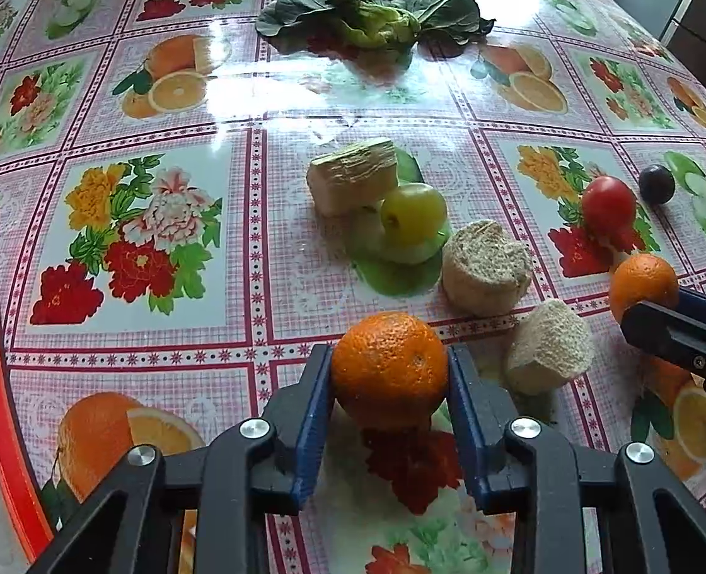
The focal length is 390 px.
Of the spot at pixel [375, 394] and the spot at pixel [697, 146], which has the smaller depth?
The nearer one is the spot at pixel [375, 394].
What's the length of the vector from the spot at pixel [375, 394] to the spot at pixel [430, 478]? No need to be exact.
Roughly 46 millimetres.
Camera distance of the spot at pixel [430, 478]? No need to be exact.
That's 121 millimetres.
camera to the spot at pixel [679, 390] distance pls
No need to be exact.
Looks like 140 millimetres.
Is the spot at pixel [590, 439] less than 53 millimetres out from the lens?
no
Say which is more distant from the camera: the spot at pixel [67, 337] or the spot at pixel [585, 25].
The farther one is the spot at pixel [585, 25].
